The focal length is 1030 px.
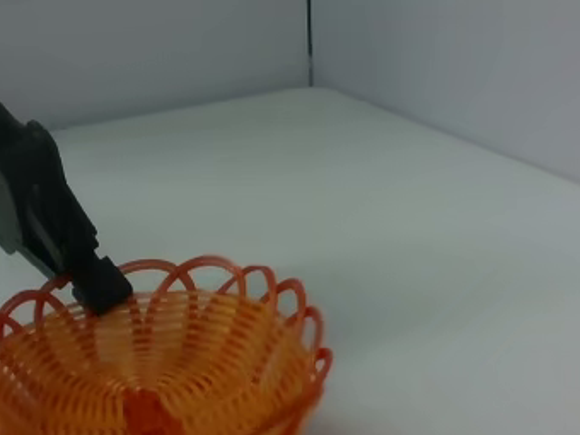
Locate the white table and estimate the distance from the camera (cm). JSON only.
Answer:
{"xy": [543, 393], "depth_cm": 44.8}

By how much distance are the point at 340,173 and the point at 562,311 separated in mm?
248

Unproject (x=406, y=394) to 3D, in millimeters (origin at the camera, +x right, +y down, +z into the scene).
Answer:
(50, 77, 450)

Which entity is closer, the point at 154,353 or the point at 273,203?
the point at 154,353

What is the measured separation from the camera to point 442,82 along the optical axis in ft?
2.61

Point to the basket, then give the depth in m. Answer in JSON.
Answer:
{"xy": [147, 411], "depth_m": 0.415}

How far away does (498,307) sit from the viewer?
0.53m

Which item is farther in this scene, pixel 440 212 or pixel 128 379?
pixel 440 212

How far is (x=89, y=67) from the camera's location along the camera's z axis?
887mm

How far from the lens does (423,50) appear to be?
80.8cm

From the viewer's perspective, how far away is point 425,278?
1.836ft

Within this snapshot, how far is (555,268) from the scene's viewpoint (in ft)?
1.86

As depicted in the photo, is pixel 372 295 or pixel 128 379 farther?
pixel 372 295

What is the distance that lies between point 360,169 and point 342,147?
0.06 metres

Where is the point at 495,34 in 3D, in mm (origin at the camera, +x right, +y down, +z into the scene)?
(140, -125, 728)

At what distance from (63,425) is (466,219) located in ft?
1.05

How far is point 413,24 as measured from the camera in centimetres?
81.2

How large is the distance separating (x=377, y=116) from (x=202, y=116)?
153 millimetres

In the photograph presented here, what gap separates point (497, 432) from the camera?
1.380ft
